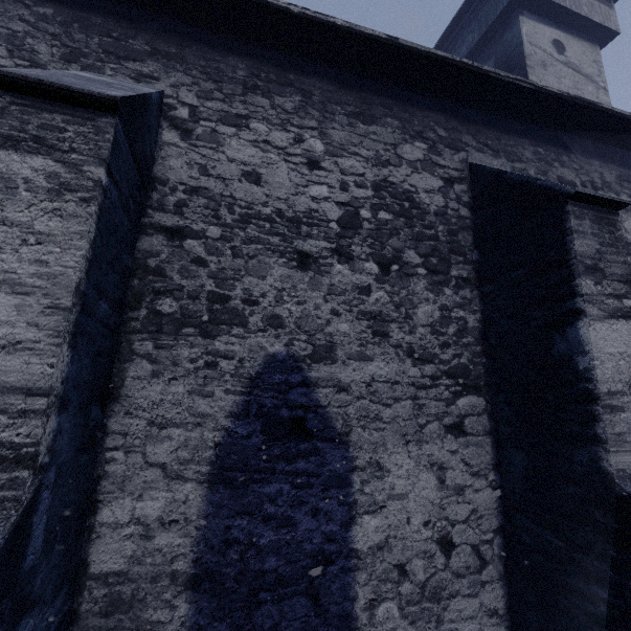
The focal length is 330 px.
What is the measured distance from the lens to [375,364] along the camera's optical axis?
3.34 metres

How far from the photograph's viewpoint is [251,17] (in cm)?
355

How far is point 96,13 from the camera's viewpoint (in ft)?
11.0

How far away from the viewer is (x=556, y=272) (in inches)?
122

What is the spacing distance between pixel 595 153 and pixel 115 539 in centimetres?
757

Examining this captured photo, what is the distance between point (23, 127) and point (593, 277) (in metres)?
4.32

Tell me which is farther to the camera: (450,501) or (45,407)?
(450,501)

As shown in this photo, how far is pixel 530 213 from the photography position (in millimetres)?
3408

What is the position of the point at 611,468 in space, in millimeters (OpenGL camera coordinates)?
(2201, -1138, -2524)

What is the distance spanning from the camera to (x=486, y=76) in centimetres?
416

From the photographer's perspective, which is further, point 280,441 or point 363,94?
point 363,94

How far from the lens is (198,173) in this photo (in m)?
3.26

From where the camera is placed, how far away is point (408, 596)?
9.61 ft

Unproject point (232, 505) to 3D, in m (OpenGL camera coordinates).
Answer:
(-0.67, -1.55, -2.69)

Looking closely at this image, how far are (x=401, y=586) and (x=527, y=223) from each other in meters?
3.63

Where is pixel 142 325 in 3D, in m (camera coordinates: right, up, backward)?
(-1.46, -0.09, -2.81)

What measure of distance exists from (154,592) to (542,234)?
14.6 feet

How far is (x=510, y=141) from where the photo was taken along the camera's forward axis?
4682 millimetres

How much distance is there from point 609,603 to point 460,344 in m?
2.23

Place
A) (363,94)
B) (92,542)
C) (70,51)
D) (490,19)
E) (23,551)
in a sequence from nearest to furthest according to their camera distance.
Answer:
(23,551) → (92,542) → (70,51) → (363,94) → (490,19)

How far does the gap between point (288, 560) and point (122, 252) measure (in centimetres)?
281

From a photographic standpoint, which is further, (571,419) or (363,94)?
(363,94)

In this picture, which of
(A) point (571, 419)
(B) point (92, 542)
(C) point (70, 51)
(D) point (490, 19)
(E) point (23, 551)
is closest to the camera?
(E) point (23, 551)
